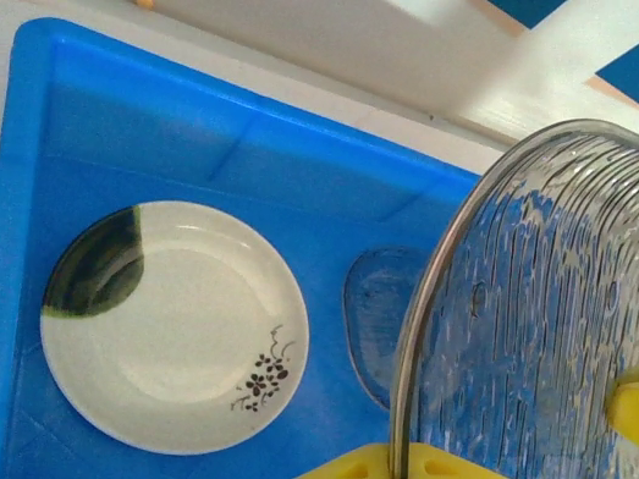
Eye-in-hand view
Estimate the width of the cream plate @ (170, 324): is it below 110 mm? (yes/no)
no
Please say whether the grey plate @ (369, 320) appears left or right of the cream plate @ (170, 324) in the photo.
right
